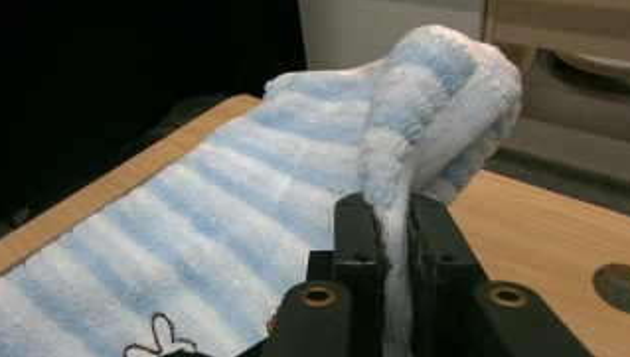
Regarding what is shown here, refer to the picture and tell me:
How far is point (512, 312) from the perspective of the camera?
0.061 meters

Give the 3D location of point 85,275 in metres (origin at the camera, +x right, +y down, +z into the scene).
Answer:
(-0.080, 0.034, 0.155)

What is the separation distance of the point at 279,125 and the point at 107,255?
86mm

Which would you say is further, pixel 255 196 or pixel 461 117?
pixel 255 196

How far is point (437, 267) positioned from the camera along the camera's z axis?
7.4cm

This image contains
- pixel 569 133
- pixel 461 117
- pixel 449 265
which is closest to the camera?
pixel 449 265

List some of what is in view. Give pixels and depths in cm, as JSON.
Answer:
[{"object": "towel", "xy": [257, 221], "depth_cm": 16.2}]

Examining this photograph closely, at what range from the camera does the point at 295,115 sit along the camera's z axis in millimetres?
194

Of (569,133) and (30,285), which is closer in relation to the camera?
(30,285)

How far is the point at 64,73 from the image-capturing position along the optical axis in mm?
1286

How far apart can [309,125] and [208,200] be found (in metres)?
0.052

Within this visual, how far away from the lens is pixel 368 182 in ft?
0.369

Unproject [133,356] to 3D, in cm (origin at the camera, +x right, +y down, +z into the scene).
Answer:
(-5.4, 5.3, 12.9)

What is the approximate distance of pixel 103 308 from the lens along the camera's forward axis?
144mm

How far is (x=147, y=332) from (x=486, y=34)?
4.556ft

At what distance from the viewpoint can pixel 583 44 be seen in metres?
1.153

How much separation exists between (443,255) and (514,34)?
1379mm

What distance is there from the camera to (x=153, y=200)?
178 millimetres
